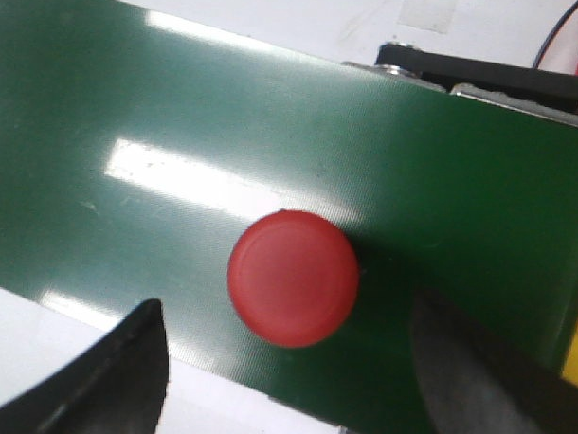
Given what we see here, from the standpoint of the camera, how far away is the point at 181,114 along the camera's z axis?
219 mm

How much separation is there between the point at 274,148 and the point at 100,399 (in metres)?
0.150

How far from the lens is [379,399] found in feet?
0.659

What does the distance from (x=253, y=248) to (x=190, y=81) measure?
108mm

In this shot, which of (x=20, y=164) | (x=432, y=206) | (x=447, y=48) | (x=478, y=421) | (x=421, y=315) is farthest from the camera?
(x=447, y=48)

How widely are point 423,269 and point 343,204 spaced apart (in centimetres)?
4.4

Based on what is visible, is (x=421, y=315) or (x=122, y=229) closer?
(x=421, y=315)

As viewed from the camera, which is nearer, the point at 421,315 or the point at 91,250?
the point at 421,315

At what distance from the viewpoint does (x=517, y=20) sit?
27.1 cm

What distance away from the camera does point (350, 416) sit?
0.662ft

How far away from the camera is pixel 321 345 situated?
8.09 inches

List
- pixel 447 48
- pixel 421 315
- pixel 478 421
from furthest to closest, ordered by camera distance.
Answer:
pixel 447 48 → pixel 421 315 → pixel 478 421

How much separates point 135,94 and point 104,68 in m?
0.021

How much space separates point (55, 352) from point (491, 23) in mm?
331

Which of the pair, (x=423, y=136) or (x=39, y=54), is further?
(x=39, y=54)

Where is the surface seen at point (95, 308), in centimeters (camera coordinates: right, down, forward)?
(-9.0, 4.2, 21.8)

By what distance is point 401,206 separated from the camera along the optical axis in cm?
20.5

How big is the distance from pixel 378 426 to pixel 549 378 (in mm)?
138

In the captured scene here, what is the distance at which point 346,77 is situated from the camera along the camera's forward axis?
0.690 ft

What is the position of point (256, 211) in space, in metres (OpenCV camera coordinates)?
(-0.015, -0.002, 0.212)

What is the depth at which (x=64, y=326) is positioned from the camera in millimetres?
296

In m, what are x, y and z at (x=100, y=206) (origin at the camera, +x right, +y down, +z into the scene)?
(-0.089, -0.005, 0.221)

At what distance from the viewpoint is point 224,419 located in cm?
27.9
